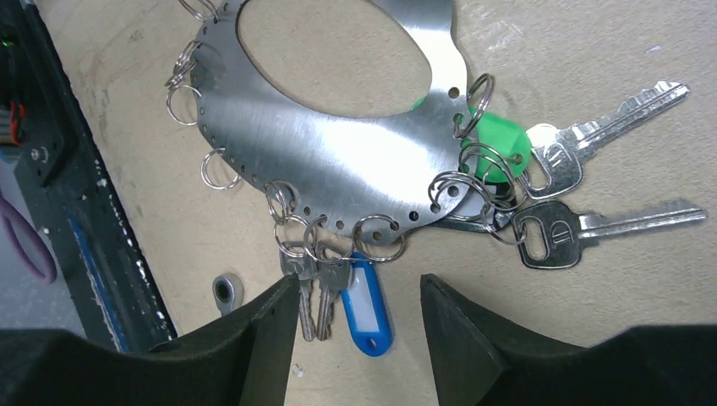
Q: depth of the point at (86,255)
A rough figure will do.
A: The depth is 29 centimeters.
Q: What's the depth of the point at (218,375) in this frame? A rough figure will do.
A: Roughly 7 centimeters.
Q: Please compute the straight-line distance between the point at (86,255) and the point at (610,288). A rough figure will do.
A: Approximately 35 centimeters.
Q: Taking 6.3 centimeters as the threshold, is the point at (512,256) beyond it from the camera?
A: Yes
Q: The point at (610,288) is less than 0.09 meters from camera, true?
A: No
